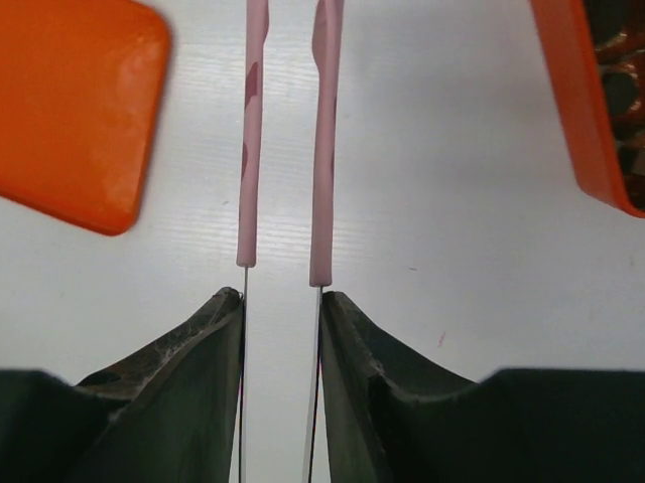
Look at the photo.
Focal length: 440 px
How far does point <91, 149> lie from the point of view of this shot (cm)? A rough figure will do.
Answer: Roughly 34 centimeters
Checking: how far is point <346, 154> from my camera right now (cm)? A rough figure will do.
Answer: Roughly 32 centimeters
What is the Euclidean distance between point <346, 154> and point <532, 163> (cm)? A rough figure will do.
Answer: Roughly 13 centimeters
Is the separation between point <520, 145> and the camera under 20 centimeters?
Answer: No
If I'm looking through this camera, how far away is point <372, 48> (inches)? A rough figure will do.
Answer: Roughly 12 inches
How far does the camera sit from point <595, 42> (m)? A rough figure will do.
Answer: Roughly 0.28 meters
